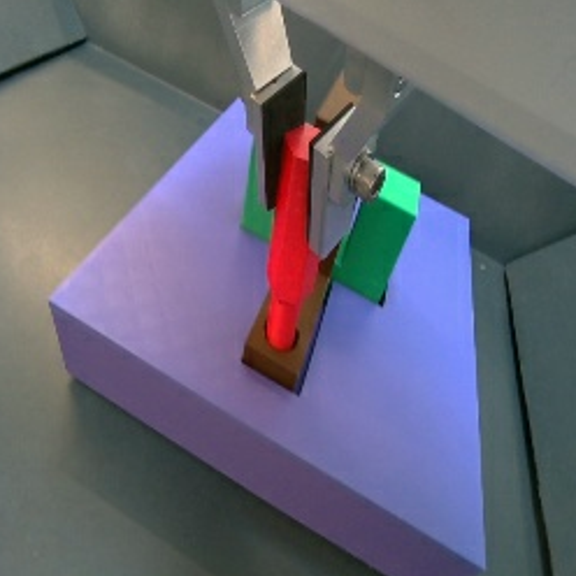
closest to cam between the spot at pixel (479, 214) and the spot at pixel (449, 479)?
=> spot at pixel (449, 479)
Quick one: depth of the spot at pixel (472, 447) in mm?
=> 195
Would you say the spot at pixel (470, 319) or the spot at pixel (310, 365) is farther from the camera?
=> spot at pixel (470, 319)
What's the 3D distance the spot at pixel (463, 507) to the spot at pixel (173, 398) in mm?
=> 149
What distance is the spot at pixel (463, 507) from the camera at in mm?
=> 175
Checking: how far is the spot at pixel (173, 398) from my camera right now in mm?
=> 184
